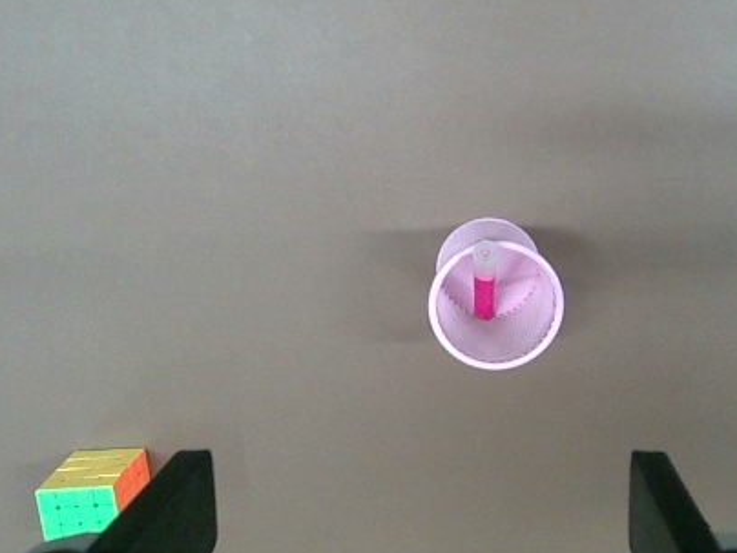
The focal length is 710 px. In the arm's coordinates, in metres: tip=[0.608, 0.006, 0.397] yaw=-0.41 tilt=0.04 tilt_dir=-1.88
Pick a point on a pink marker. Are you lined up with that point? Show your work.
Pink marker: pixel (486, 254)
Where the gripper would land: (450, 261)
Gap right in the image ≈ 0.023 m
Gap up in the image ≈ 0.007 m
Image right, in the arm's axes = (cos(yaw), sin(yaw)) = (cos(-0.41), sin(-0.41)) = (0.917, -0.399)
Image up, in the arm's axes = (-sin(yaw), cos(yaw)) = (0.399, 0.917)
Move = gap right × image right + gap up × image up = 0.023 × (0.917, -0.399) + 0.007 × (0.399, 0.917) = (0.024, -0.003) m
New position = tip + move = (0.608, 0.006) + (0.024, -0.003) = (0.632, 0.003) m
Distance to move = √(0.024² + (-0.003)²) = 0.024 m
Lined up (within 0.02 m)? 0.024 ≥ 0.02, so no
